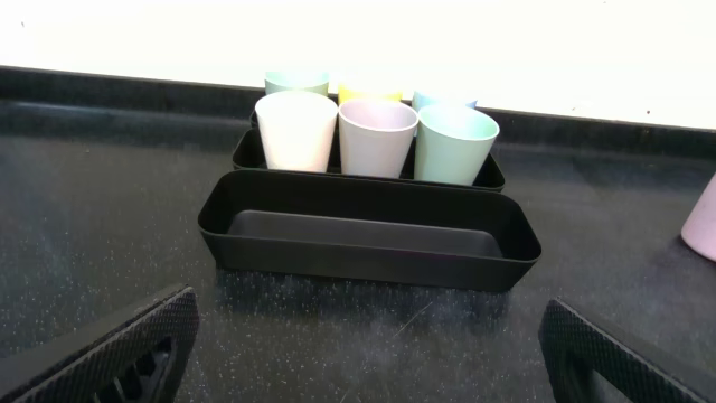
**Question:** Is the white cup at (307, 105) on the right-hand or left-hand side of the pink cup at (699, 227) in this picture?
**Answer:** Left.

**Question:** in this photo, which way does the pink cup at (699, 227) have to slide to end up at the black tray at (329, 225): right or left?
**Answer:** Left.

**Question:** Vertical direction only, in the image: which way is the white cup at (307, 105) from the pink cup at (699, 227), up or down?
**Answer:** Up.

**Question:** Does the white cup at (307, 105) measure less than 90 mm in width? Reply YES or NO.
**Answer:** YES.

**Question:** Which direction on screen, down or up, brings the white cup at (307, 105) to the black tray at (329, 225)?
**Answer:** Down.

